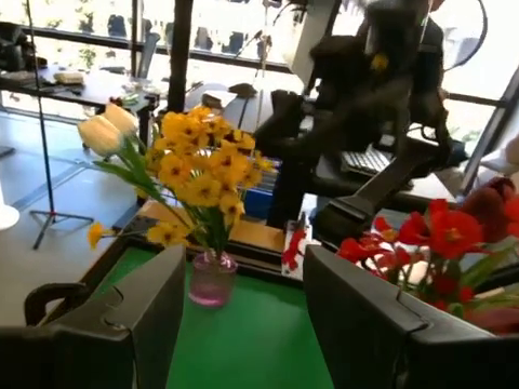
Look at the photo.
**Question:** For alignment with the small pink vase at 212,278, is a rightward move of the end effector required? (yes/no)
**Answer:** no

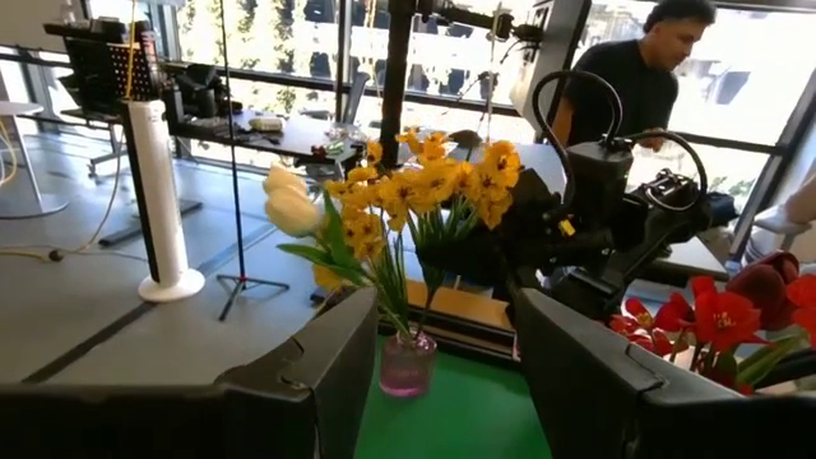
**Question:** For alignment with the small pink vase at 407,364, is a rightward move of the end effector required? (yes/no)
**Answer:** no

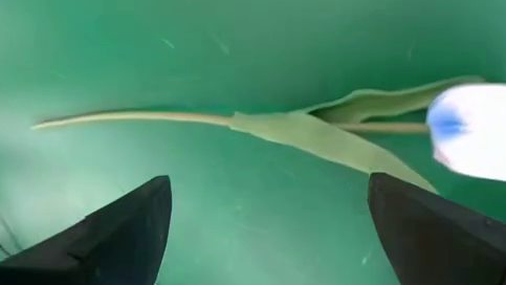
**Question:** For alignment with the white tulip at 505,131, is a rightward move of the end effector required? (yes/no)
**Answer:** yes

